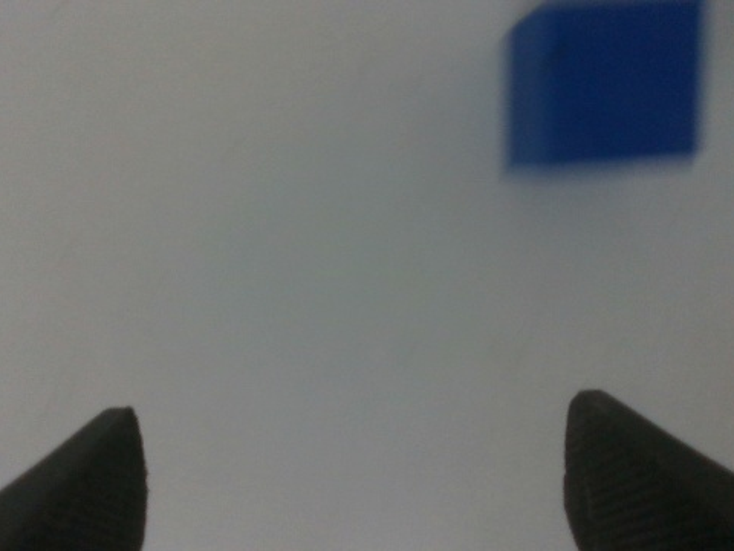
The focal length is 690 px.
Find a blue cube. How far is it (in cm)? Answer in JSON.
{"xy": [606, 54], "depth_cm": 21.6}
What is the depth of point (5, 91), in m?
0.267
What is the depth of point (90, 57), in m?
0.265
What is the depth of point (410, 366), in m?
0.283
